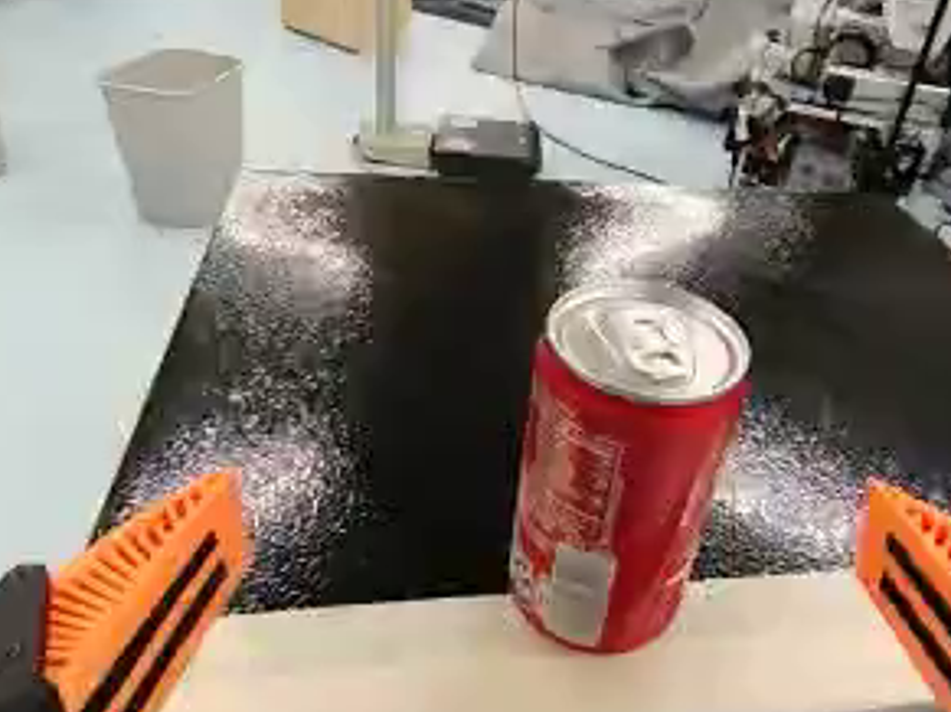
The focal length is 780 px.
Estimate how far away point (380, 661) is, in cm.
23.5
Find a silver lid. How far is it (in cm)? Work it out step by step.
Pixel: (648, 341)
Edge pixels: (553, 342), (746, 342)
Apparent span = 746 - 553 = 193 px
Actual span ≈ 5.2 cm
Distance = focal length · actual span / apparent span = 780 · 5.2 / 193 = 21.0 cm
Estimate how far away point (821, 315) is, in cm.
43.7
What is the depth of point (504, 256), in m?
0.45
